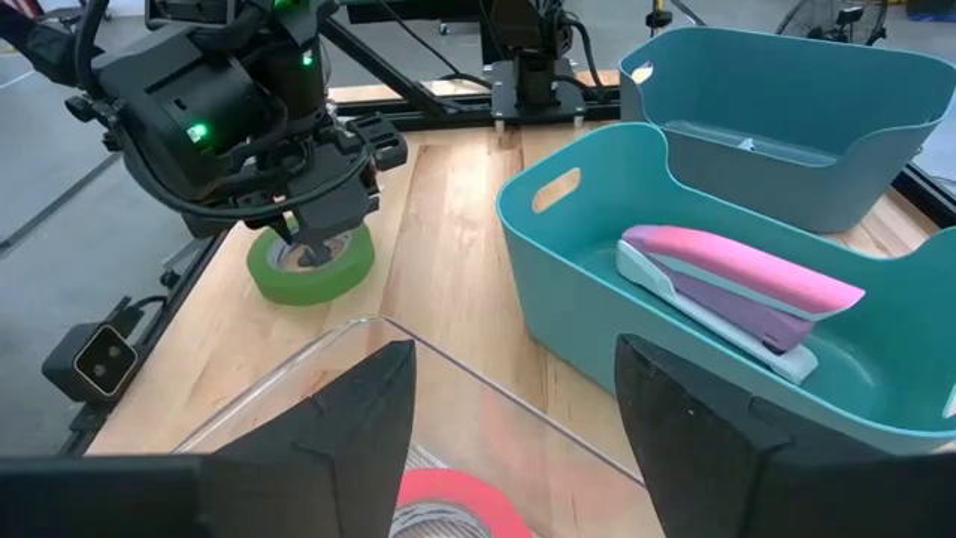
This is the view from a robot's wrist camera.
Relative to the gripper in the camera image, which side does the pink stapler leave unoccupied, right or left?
Left
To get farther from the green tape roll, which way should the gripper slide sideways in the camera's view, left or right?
Right
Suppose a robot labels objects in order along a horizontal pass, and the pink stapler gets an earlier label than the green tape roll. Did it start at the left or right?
Right
